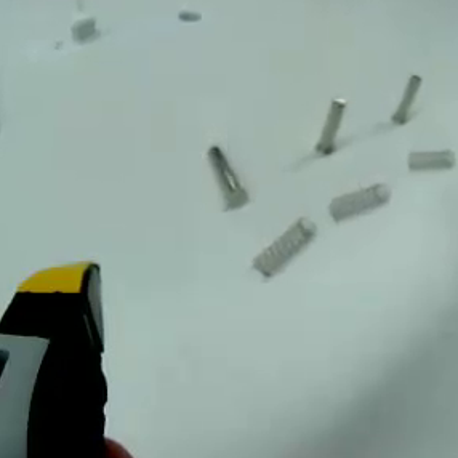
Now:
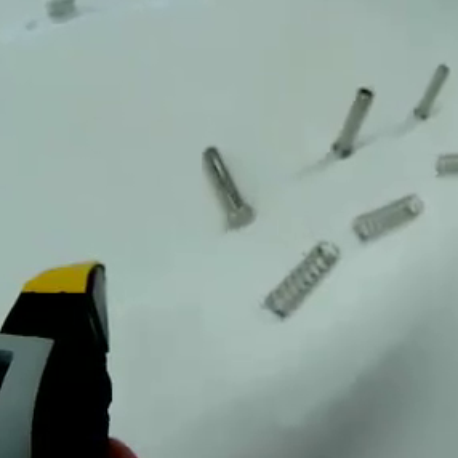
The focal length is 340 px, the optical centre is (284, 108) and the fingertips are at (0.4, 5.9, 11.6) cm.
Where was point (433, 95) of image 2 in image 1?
[408, 102]
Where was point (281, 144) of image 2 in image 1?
[272, 144]
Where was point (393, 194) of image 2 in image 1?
[364, 183]
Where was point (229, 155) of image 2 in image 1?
[229, 152]
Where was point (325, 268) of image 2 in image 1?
[304, 239]
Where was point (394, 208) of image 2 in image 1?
[364, 194]
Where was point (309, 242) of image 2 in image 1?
[292, 219]
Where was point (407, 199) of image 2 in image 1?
[376, 187]
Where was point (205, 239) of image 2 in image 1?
[204, 220]
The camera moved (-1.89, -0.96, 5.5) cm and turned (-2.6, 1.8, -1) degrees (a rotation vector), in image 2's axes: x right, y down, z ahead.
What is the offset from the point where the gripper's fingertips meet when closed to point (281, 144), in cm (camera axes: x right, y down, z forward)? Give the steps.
Same point in image 1: (272, 144)
Lens distortion: small
Corrected for the turn = (272, 144) rotated by (2.6, -1.8, 1) degrees = (261, 128)
Shift in x = 261 - 281 = -20 px
Pixels from centre = 261 - 284 = -23 px
Depth = (focal length * move right - pixels from centre * move ahead) / shift = (340 * (-1.89) - (-23) * 5.5) / (-20) = (-642.6 - (-126.5)) / (-20) = -516.1 / (-20) = 25.8 cm
Right of the camera = (x - centre x) * depth / focal length = (281 - 284) * 25.8 / 340 = -0.2 cm
Down from the camera = (y - centre y) * depth / focal length = (144 - 108) * 25.8 / 340 = 2.7 cm
Offset = (right, down, depth) - fingertips = (-0.2, 2.7, 25.8) - (0.4, 5.9, 11.6) = (-0.6, -3.2, 14.2) cm
If I closed now, would that point be between the fingertips? no
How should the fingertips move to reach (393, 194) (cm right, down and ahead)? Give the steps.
Same point in image 1: (364, 183)
Lens distortion: small
Corrected for the turn = (364, 183) rotated by (2.6, -1.8, 1) degrees = (351, 168)
Shift in x = 351 - 393 = -42 px
Pixels from centre = 351 - 284 = 67 px
Depth = (focal length * move right - pixels from centre * move ahead) / shift = (340 * (-1.89) - 67 * 5.5) / (-42) = (-642.6 - 368.5) / (-42) = -1011.1 / (-42) = 24.1 cm
Right of the camera: about 8.1 cm
Down from the camera: about 6.4 cm
Offset = (right, down, depth) - fingertips = (8.1, 6.4, 24.1) - (0.4, 5.9, 11.6) = (7.7, 0.5, 12.5) cm
If I closed now, would that point be between the fingertips? no
